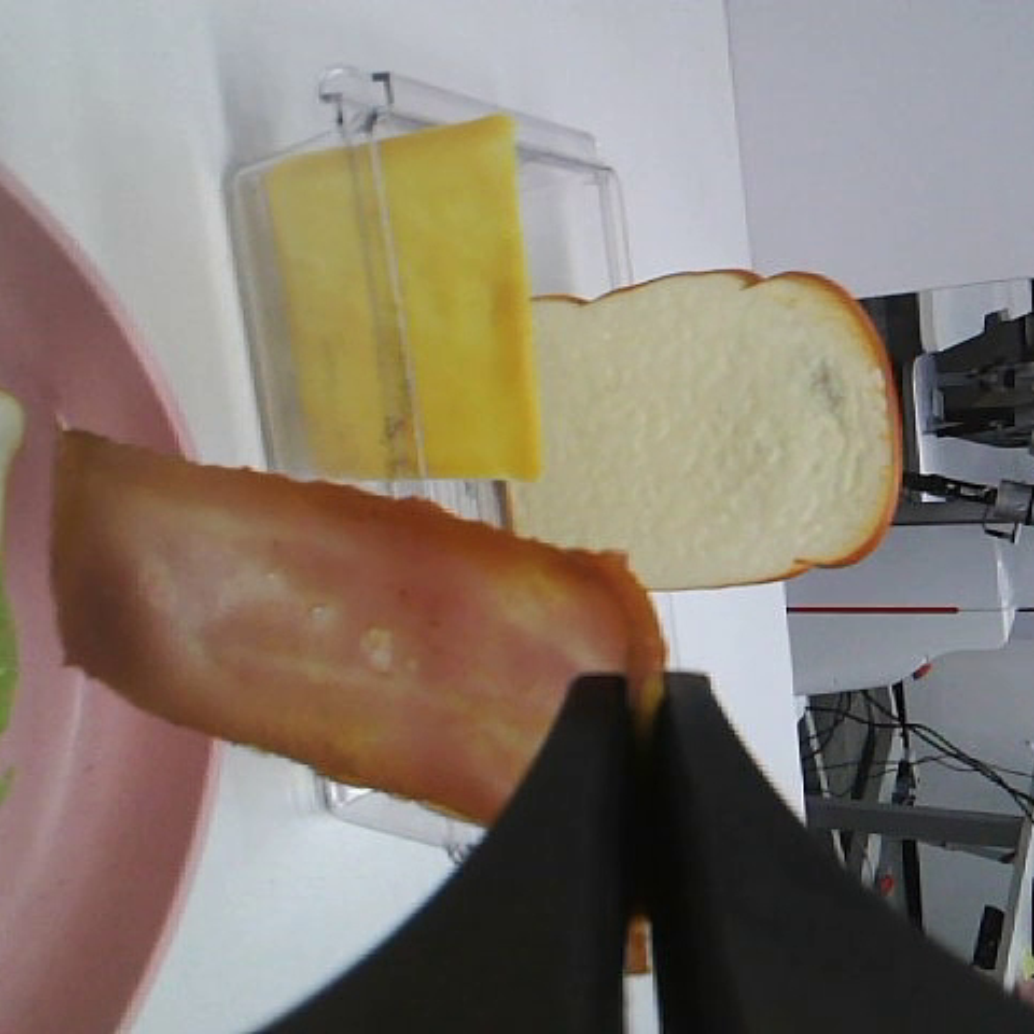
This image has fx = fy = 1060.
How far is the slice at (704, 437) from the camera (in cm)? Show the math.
Actual span ≈ 10.0 cm
Opposite edges: (704, 274), (704, 587)
Span in the image = 587 - 274 = 313 px
Distance from the camera = focal length × actual span / span in the image = 1060 × 10.0 / 313 = 33.9 cm
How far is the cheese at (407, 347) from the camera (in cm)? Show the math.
Actual span ≈ 7.8 cm
Opposite edges: (388, 138), (420, 474)
Span in the image = √((420 - 388)² + (474 - 138)²) = 338 px
Distance from the camera = focal length × actual span / span in the image = 1060 × 7.8 / 338 = 24.5 cm
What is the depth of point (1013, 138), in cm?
57.7
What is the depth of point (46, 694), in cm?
20.6
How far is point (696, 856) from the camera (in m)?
0.081
